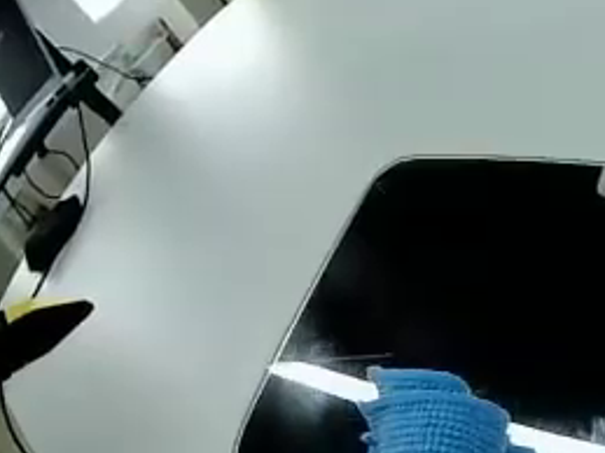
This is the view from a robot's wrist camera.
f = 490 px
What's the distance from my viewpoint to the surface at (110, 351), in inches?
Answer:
11.8
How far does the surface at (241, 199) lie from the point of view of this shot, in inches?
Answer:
12.0
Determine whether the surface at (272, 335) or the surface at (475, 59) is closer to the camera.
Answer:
surface at (272, 335)
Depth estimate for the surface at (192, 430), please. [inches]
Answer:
8.2
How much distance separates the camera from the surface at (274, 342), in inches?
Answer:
8.2
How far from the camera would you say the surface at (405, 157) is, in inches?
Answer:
9.1
